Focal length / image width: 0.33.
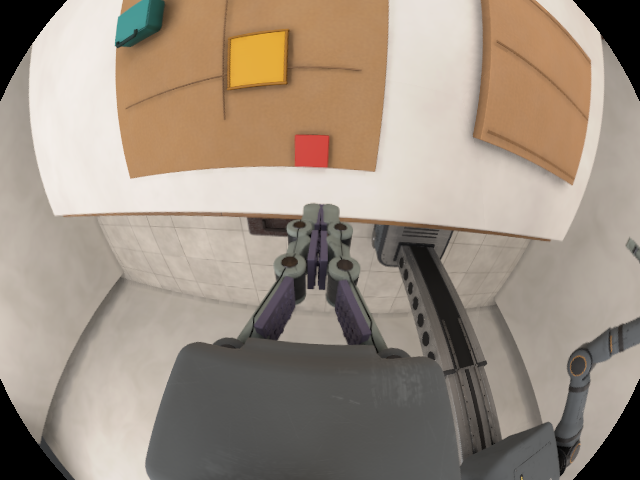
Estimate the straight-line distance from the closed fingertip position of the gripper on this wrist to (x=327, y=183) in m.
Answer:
0.241

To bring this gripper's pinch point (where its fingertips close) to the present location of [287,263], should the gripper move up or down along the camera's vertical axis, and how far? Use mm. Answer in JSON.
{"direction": "down", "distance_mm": 18}

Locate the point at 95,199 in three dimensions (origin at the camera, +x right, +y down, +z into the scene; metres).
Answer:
(-0.714, -0.129, 0.382)

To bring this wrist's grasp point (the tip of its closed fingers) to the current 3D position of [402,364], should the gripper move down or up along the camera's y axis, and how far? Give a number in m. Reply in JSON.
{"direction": "down", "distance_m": 0.039}

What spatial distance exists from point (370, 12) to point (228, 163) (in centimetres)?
35.8

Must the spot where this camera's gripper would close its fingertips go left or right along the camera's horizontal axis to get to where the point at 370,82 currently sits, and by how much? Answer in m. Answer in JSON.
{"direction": "right", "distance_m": 0.077}

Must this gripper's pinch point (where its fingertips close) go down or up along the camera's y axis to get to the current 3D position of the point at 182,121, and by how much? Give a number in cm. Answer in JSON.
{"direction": "up", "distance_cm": 21.2}

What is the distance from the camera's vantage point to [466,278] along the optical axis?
1.531 meters

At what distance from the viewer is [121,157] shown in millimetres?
317

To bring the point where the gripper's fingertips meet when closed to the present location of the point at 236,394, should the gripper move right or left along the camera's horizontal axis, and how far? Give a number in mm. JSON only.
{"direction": "left", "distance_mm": 19}

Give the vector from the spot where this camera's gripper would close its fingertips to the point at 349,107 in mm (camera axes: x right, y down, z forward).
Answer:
(46, -198, 139)

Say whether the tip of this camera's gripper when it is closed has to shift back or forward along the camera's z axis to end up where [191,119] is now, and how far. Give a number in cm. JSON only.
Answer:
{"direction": "forward", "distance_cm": 14.6}

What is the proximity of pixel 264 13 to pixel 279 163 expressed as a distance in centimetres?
27.3

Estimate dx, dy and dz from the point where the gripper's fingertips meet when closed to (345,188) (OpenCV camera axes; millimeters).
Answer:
(45, -85, 225)

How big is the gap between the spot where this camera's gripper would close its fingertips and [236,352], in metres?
0.102

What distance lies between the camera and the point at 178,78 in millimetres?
235

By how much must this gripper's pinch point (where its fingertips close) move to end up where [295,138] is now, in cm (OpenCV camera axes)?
(-3.9, -15.4, 16.6)

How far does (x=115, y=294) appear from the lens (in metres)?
1.635

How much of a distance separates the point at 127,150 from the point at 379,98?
1.761ft

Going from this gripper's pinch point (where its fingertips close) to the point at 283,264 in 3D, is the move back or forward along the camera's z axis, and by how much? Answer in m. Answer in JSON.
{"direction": "back", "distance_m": 0.047}
